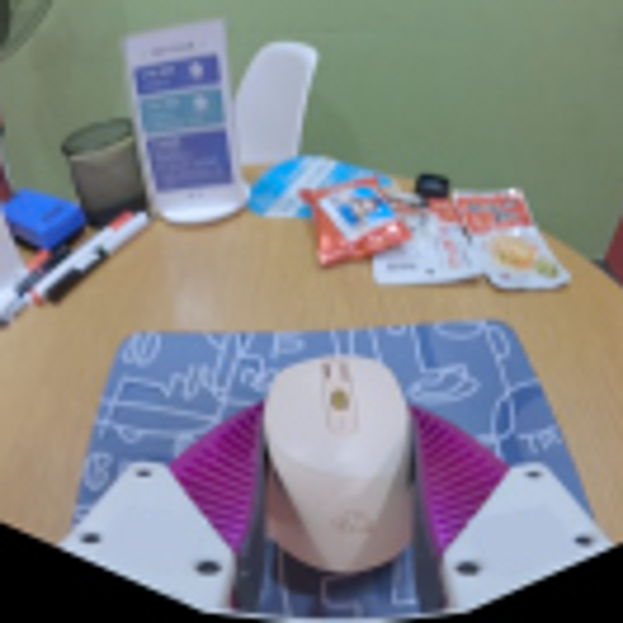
**Question:** In three-dimensional space, how far apart are point x=92, y=285 and point x=615, y=228, in inches?
**Answer:** 69.3 in.

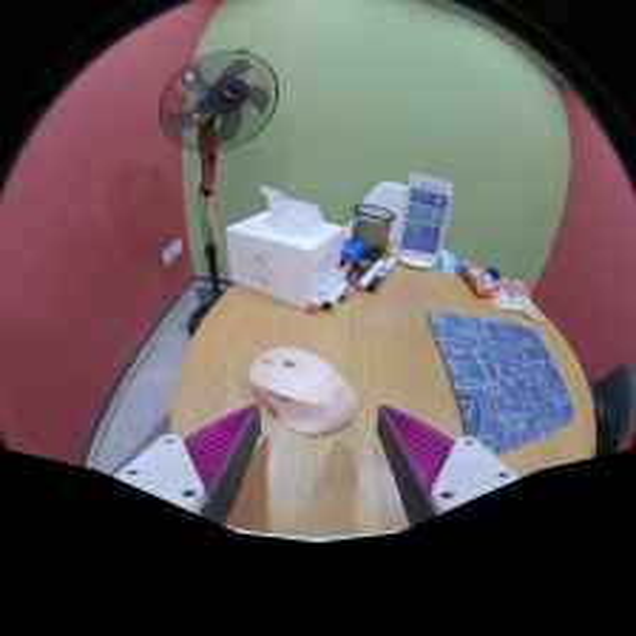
**Question:** In three-dimensional space, how far apart are the white-and-blue box seen at x=427, y=217 and the black pen holder seen at x=373, y=225, in inches?
**Answer:** 4.7 in.

